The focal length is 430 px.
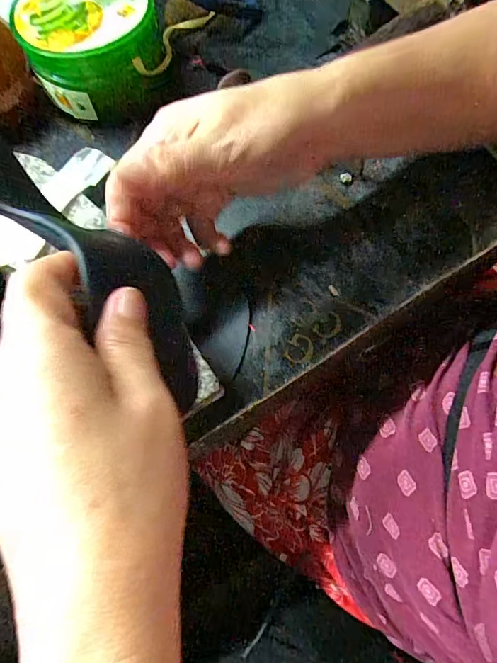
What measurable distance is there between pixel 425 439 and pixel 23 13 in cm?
42.0

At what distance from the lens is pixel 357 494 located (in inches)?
13.29

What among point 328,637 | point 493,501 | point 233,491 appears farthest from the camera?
point 233,491

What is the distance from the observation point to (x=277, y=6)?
373 millimetres

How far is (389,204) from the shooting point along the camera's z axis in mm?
306

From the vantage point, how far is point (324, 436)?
0.406 metres

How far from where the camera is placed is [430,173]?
309 millimetres

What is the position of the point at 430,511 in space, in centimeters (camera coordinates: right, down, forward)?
(12.5, 12.3, 29.1)

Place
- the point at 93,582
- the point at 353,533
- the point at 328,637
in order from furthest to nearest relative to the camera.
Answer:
1. the point at 328,637
2. the point at 353,533
3. the point at 93,582

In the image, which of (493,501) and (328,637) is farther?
(328,637)

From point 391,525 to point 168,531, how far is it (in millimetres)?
242

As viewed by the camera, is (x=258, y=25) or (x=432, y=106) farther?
(x=258, y=25)

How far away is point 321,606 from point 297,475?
0.153 meters

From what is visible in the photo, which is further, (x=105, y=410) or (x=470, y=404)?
(x=470, y=404)

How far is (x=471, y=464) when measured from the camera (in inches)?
10.15

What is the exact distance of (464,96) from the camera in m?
0.246

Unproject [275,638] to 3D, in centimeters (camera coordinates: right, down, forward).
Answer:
(2.5, 29.0, 40.1)

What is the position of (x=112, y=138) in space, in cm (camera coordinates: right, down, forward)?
(-11.4, -16.1, 35.8)

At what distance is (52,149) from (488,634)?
0.428 metres

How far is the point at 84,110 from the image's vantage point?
0.334 meters

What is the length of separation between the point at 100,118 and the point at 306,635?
496 mm

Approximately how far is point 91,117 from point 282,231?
182 mm

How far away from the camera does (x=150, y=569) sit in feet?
0.390
